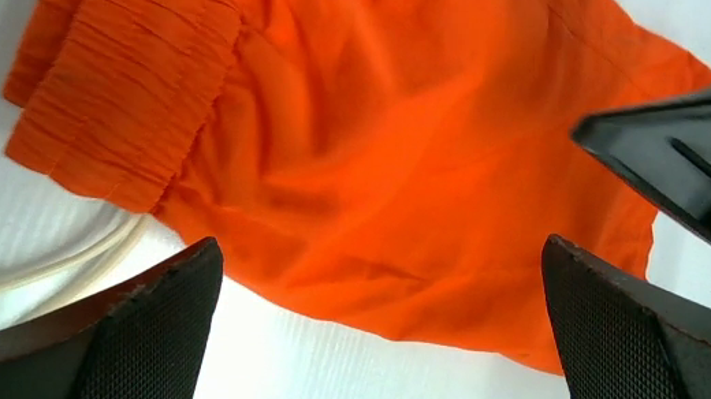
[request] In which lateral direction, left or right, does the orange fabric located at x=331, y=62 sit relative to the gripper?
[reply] Left.
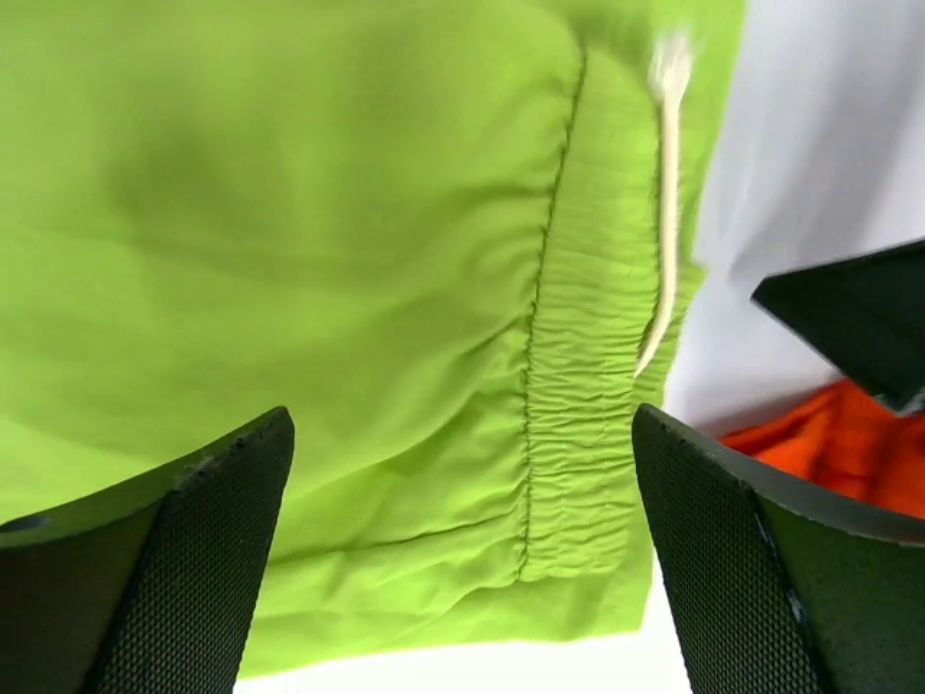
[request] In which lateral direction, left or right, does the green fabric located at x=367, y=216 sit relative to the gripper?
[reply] Left.
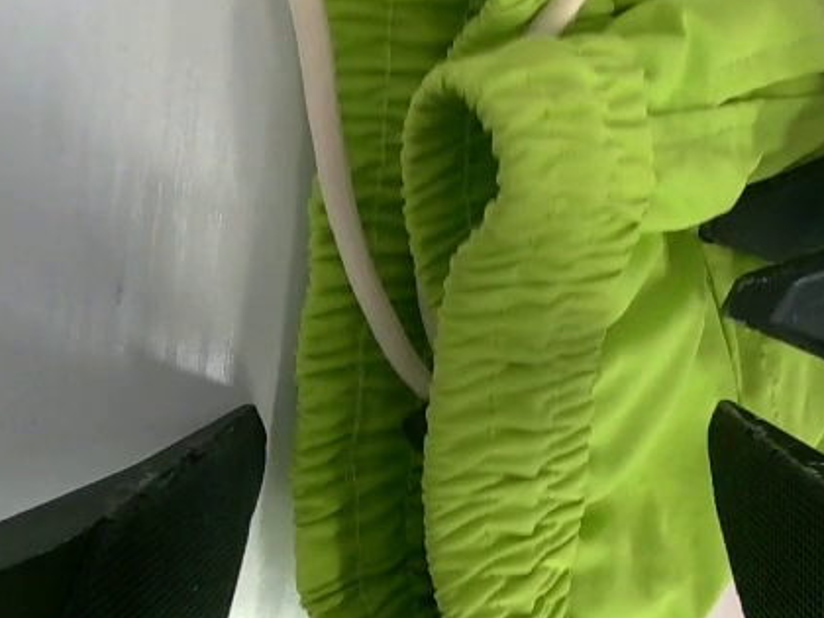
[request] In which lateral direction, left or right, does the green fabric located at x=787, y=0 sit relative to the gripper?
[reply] Right.
